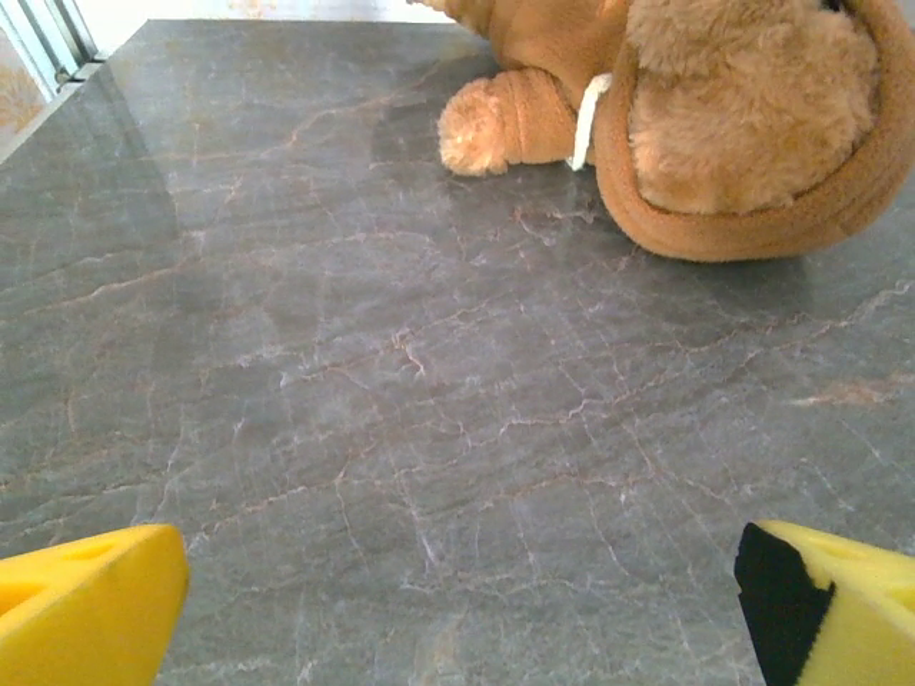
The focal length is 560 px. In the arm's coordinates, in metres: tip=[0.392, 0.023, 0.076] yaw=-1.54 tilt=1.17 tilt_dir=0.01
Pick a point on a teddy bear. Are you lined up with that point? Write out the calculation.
Teddy bear: pixel (745, 127)
Where the gripper would land if lowered straight down: (454, 650)
Offset right in the picture ≈ 0.095 m
Offset up in the picture ≈ 0.137 m
Picture right, in the arm's axes = (cos(yaw), sin(yaw)) = (cos(-1.54), sin(-1.54)) = (0.031, -1.000)
Picture up, in the arm's axes = (-sin(yaw), cos(yaw)) = (1.000, 0.031)
Move = offset right * picture right + offset up * picture up = 0.095 * (0.031, -1.000) + 0.137 * (1.000, 0.031) = (0.140, -0.091) m
Target = tip + move = (0.392, 0.023) + (0.140, -0.091) = (0.532, -0.068) m
Distance to move = sqrt(0.140^2 + (-0.091)^2) = 0.167 m
Lined up (within 0.02 m)? 0.167 >= 0.02, so no
